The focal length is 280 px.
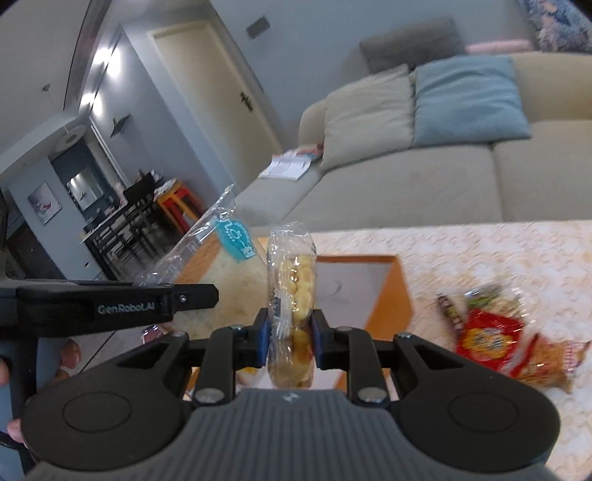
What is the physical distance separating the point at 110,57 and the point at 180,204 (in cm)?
206.0

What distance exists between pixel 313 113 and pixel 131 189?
2342mm

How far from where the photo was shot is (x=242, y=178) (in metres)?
2.755

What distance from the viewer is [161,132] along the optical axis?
241.9 centimetres

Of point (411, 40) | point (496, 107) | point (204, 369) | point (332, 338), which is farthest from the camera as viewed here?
point (411, 40)

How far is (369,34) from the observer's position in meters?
1.036

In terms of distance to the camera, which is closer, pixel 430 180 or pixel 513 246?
pixel 513 246

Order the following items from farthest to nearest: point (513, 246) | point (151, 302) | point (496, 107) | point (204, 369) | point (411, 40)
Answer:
point (411, 40) > point (496, 107) > point (513, 246) > point (151, 302) > point (204, 369)

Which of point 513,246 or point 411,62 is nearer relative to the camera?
point 513,246

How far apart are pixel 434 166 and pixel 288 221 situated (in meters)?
0.517

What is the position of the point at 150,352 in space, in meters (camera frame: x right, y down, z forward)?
(-0.045, 0.032, 0.076)

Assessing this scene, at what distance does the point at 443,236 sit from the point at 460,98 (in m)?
0.612

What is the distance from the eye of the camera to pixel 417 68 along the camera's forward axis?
2.950 feet

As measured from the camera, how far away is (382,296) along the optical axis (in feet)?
1.056

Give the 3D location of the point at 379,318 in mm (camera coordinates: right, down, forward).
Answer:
(104, 81, 317)

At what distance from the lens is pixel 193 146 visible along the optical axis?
2337 millimetres

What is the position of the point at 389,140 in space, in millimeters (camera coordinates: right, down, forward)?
(359, -411, 935)

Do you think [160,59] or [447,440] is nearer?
[447,440]

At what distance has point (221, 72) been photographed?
252.5 centimetres

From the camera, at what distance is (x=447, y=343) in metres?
0.334

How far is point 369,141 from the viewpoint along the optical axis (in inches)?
38.78

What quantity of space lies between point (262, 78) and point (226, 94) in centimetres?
131.5

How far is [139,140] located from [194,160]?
40.69 inches
